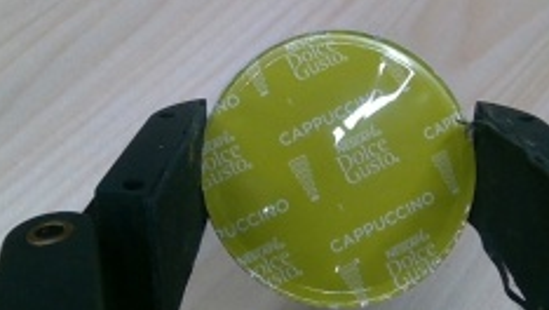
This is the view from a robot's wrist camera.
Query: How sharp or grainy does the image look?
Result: Slightly soft and grainy
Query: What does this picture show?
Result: A black gripper holds a round, yellow-green Nescafé Dolce Gusto cappuccino capsule above a pale wood-grain surface.
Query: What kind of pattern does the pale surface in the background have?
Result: Faint wood-grain streaks
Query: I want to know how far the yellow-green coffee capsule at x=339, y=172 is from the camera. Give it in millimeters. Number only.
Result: 86
